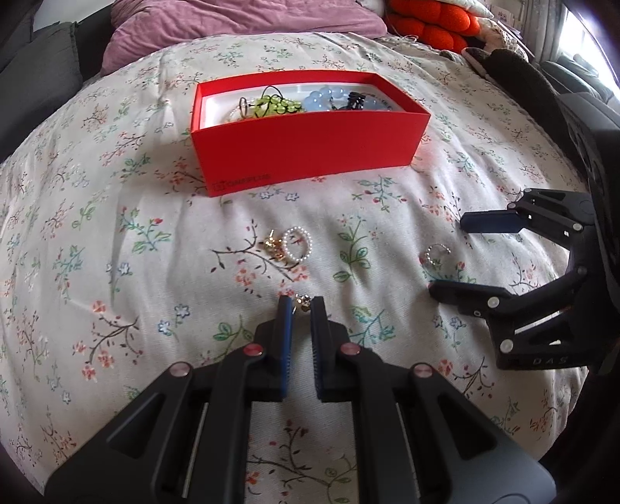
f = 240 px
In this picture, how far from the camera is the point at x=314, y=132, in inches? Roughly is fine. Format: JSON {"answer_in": 6}
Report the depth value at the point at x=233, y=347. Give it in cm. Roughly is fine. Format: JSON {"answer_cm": 11}
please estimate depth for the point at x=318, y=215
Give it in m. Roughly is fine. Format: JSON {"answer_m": 0.16}
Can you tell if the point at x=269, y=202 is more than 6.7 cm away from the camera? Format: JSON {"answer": true}
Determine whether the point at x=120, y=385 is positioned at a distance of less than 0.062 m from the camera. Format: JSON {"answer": false}
